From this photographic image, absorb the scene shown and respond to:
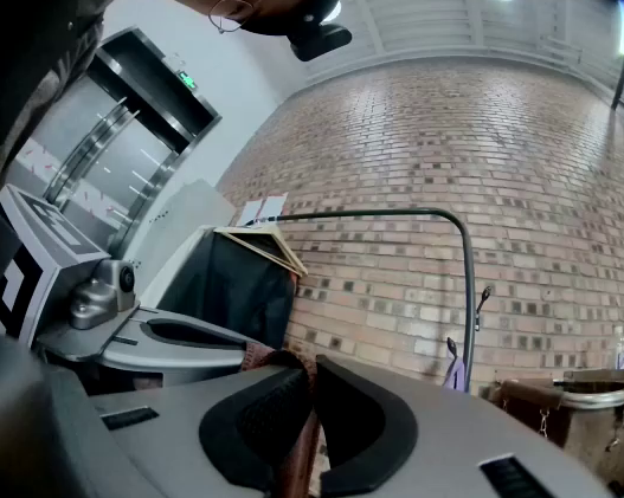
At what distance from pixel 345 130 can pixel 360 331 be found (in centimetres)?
154.4

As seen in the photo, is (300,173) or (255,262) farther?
(300,173)

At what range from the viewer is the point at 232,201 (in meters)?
1.636

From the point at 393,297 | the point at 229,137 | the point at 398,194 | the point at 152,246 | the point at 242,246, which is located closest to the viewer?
the point at 393,297

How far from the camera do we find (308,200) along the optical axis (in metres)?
1.115

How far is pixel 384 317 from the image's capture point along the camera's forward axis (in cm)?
60.3

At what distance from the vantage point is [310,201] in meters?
1.099

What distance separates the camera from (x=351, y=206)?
935 mm

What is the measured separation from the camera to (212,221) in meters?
1.318

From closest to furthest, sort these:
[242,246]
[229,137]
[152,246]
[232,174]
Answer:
[242,246], [152,246], [232,174], [229,137]

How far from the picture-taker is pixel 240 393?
0.183 ft

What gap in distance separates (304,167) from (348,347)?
1261 millimetres

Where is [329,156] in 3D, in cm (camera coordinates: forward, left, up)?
(126.5, -12.9, 69.3)

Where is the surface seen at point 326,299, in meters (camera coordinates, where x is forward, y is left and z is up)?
(0.744, -0.061, -0.219)

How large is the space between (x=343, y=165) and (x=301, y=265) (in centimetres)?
76.1

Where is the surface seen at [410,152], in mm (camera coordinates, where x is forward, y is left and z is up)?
(946, -592, 605)

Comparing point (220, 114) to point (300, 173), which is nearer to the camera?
point (300, 173)

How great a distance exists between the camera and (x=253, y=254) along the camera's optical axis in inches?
28.77

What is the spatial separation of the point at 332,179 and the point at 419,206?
0.578 metres

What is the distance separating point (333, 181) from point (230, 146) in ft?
6.915

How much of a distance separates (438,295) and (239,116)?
331.5cm

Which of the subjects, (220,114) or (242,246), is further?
(220,114)

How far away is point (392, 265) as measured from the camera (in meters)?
0.687
